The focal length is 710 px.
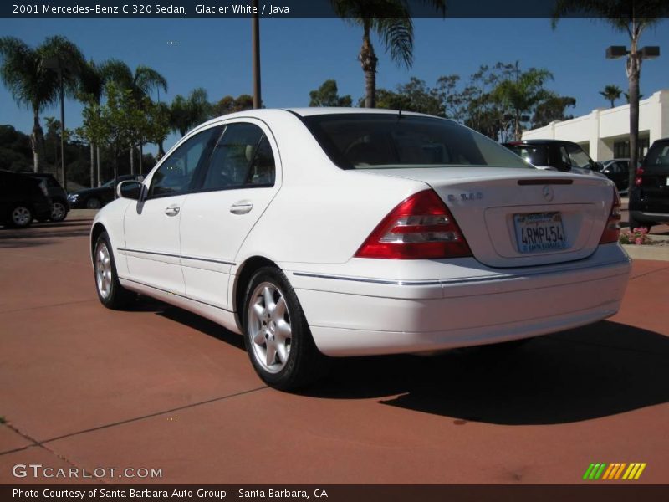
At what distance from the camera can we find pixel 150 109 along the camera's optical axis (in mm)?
39812

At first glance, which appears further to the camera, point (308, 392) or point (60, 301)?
point (60, 301)

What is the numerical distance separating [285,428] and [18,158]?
65557 millimetres

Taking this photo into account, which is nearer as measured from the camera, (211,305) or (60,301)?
(211,305)

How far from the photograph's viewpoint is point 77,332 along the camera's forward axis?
5.54m

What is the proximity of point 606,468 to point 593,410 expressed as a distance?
0.71 metres

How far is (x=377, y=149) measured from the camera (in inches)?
162

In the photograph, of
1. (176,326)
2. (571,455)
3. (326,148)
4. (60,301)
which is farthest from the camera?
(60,301)

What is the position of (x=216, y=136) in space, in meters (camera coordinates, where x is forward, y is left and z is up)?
(4.89, 0.82, 0.79)

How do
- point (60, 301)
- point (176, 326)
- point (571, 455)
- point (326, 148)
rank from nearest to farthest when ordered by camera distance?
point (571, 455)
point (326, 148)
point (176, 326)
point (60, 301)

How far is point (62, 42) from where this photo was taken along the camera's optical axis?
34.5 metres

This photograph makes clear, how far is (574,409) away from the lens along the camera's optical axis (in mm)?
3676

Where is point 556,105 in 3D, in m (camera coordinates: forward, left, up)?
(71.06, -22.37, 14.70)

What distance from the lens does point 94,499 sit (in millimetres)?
2750

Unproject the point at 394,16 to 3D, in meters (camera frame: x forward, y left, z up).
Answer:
(16.12, -1.37, 5.36)

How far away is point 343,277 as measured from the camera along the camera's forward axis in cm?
342

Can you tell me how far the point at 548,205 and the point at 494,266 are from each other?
1.65ft

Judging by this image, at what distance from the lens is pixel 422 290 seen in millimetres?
3193

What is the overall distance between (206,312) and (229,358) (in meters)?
0.36

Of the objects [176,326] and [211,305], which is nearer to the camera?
[211,305]

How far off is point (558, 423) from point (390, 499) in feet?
3.82

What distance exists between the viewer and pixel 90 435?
338 cm

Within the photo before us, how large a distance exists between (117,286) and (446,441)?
12.6 ft
